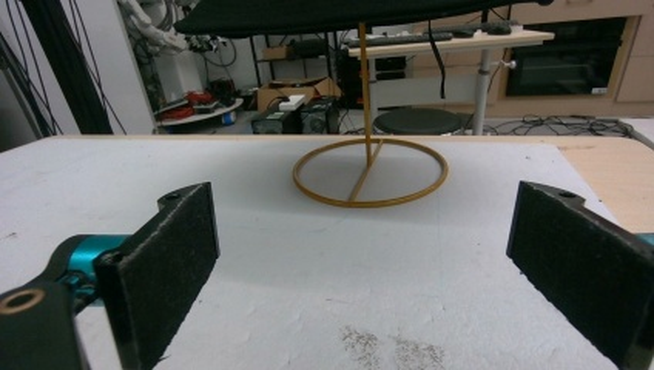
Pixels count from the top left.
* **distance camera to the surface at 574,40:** 2.119 m
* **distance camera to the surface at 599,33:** 2.063 m
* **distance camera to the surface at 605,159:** 0.363 m
